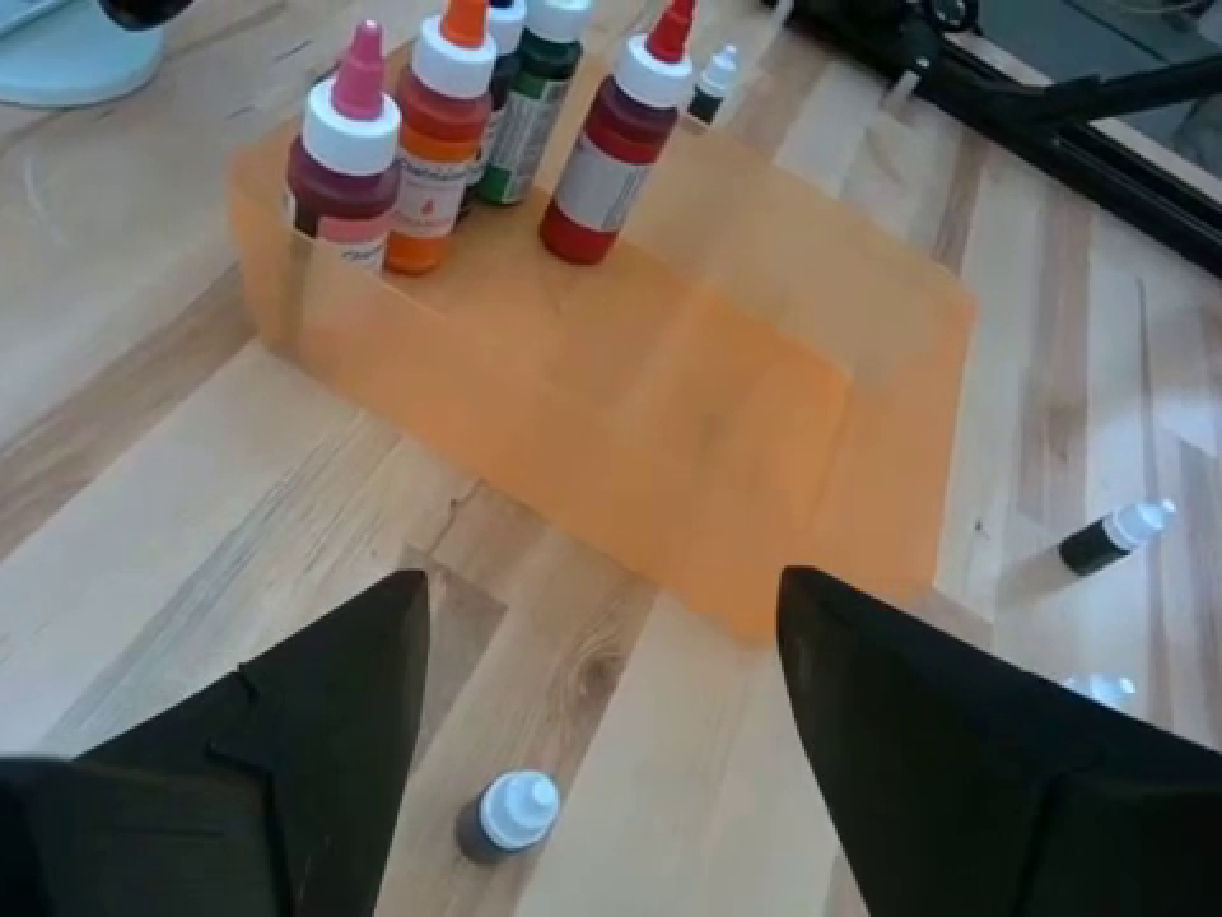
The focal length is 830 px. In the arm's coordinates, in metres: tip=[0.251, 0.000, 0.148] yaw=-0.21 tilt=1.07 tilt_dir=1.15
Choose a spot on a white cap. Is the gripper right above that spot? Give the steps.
White cap: pixel (520, 798)
Spot straight below the gripper: (372, 870)
Gap right in the picture ~ 0.027 m
Gap up in the picture ~ 0.010 m
Picture right, in the arm's axes = (cos(yaw), sin(yaw)) = (cos(-0.21), sin(-0.21)) = (0.978, -0.208)
Picture up, in the arm's axes = (-sin(yaw), cos(yaw)) = (0.208, 0.978)
Move = gap right * picture right + gap up * picture up = 0.027 * (0.978, -0.208) + 0.010 * (0.208, 0.978) = (0.028, 0.004) m
Goal = tip + move = (0.251, 0.000) + (0.028, 0.004) = (0.279, 0.004) m
Distance to move = sqrt(0.028**2 + 0.004**2) = 0.028 m
Lined up (within 0.02 m)? 0.028 >= 0.02, so no
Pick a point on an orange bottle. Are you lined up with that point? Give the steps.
Orange bottle: pixel (441, 92)
Spot straight below the gripper: (372, 870)
Gap right in the picture ~ -0.027 m, ignoring height (the point only appears right of the landing spot because of the viewpoint)
Gap up in the picture ~ 0.216 m
Picture right, in the arm's axes = (cos(yaw), sin(yaw)) = (cos(-0.21), sin(-0.21)) = (0.978, -0.208)
Picture up, in the arm's axes = (-sin(yaw), cos(yaw)) = (0.208, 0.978)
Move = gap right * picture right + gap up * picture up = -0.027 * (0.978, -0.208) + 0.216 * (0.208, 0.978) = (0.019, 0.217) m
Goal = tip + move = (0.251, 0.000) + (0.019, 0.217) = (0.270, 0.217) m
Distance to move = sqrt(0.019**2 + 0.217**2) = 0.218 m
Lined up (within 0.02 m)? 0.218 >= 0.02, so no
